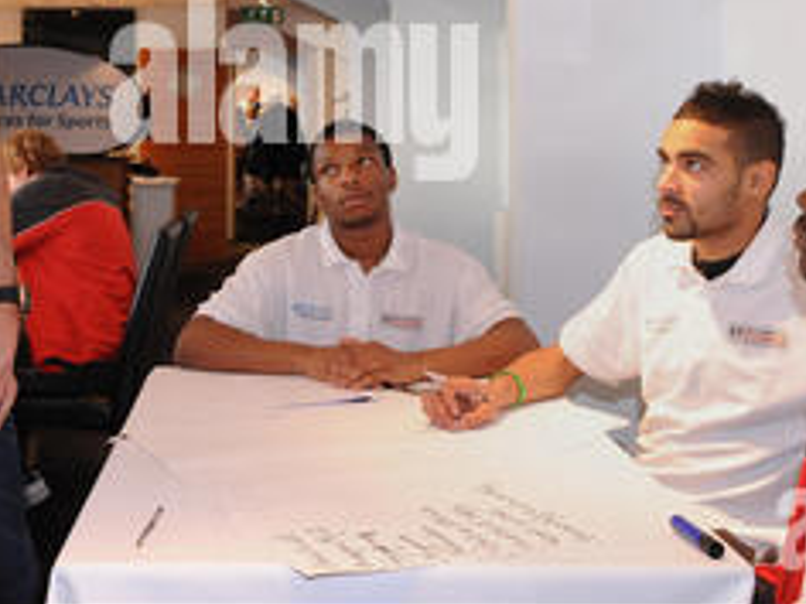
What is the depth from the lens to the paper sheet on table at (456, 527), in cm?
134.2
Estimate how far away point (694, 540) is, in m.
1.319
